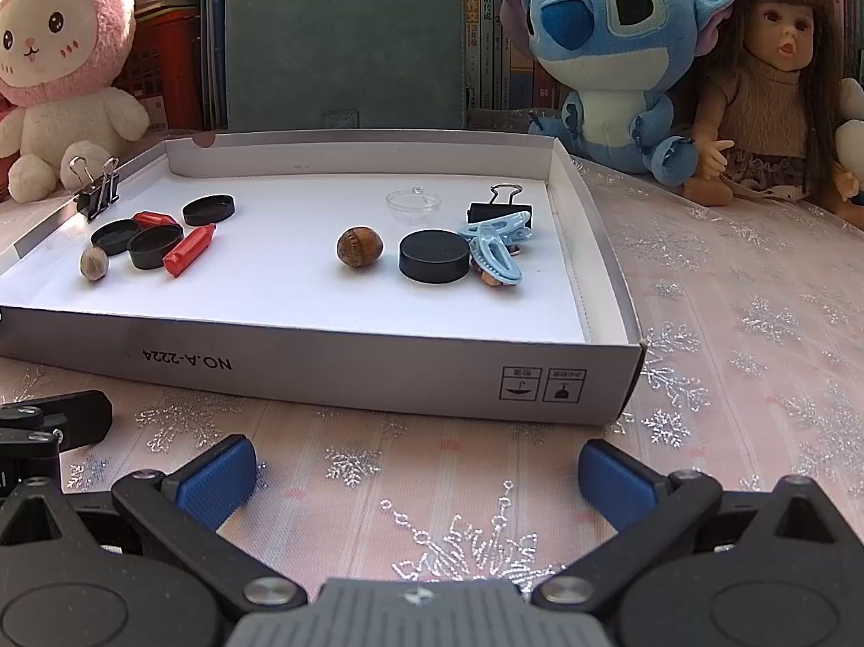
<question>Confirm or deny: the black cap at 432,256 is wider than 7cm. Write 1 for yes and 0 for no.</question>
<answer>0</answer>
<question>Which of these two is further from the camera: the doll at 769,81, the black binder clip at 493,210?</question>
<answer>doll</answer>
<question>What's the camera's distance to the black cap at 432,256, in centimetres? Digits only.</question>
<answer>23.2</answer>
